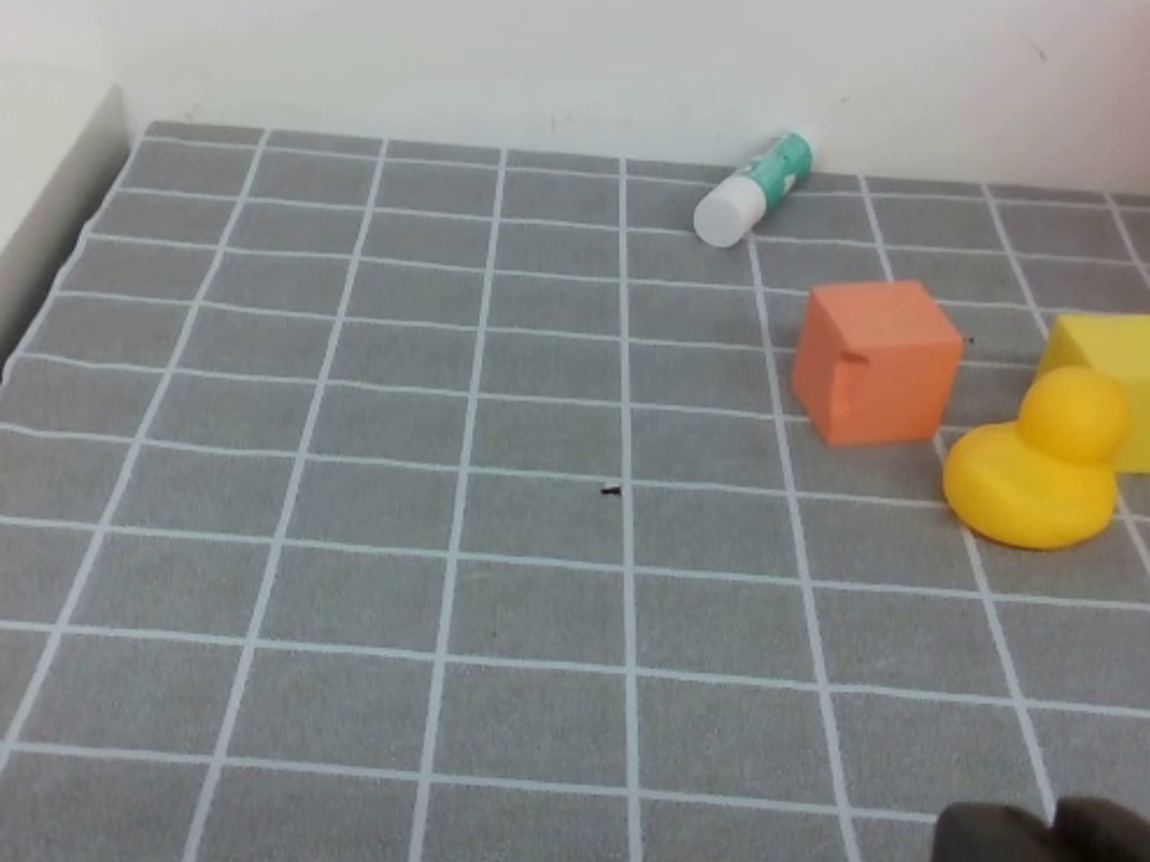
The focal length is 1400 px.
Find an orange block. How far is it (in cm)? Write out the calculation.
Location: (878, 345)
Edges: (794, 363), (955, 363)
Apparent span = 955 − 794 = 161 px
True span ≈ 5.0 cm
Depth = focal length × true span ÷ apparent span = 1400 × 5.0 ÷ 161 = 43.5 cm
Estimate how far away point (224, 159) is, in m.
0.58
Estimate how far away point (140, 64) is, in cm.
59.2
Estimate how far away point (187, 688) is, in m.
0.36
